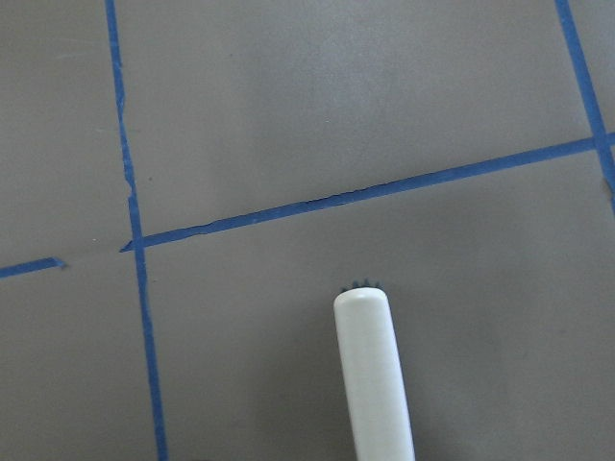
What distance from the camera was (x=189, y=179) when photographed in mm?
413

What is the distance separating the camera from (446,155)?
37.3cm

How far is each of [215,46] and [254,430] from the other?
35.1 centimetres

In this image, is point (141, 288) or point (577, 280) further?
point (141, 288)

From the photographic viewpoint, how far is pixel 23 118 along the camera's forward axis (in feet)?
1.486

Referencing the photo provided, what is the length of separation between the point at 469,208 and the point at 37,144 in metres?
0.418

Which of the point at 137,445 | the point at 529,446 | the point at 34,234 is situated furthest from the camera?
the point at 34,234

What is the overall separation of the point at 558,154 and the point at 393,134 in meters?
0.132

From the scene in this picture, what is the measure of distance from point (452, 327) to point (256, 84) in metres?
0.274

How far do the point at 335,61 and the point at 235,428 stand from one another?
1.096 feet

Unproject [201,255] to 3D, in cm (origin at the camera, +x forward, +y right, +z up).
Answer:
(40.3, -9.7, -2.4)

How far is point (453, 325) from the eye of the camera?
35.8 centimetres

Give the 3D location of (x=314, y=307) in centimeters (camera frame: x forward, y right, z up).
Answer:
(38.0, 0.5, -6.7)

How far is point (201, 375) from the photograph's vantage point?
0.392m

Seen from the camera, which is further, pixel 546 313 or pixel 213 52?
pixel 213 52

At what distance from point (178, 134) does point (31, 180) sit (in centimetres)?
16.1

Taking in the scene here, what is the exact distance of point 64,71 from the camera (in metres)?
0.450

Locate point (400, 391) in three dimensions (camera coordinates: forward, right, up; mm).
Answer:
(309, 64, -113)

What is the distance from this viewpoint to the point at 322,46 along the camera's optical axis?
15.87 inches

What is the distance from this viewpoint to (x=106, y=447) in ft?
1.313

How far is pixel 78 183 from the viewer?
1.421ft

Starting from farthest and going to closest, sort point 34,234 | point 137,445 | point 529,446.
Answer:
point 34,234
point 137,445
point 529,446

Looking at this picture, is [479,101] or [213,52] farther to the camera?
[213,52]
